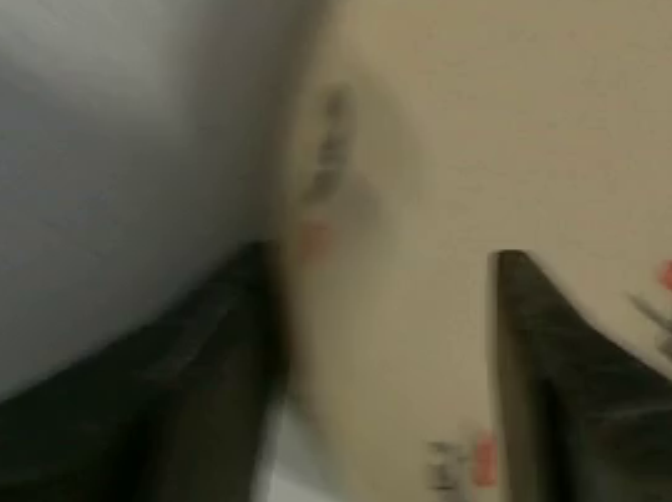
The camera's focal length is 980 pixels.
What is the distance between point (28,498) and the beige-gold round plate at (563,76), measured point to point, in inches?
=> Straight line: 5.8 inches.
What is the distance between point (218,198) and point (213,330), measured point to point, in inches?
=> Straight line: 1.7 inches.
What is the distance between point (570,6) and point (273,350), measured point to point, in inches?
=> Straight line: 3.5 inches.
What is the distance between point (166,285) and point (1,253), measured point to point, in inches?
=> Straight line: 1.0 inches.
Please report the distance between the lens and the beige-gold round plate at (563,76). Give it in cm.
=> Approximately 18.5 centimetres.
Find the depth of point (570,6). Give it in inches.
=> It's 7.1 inches away.
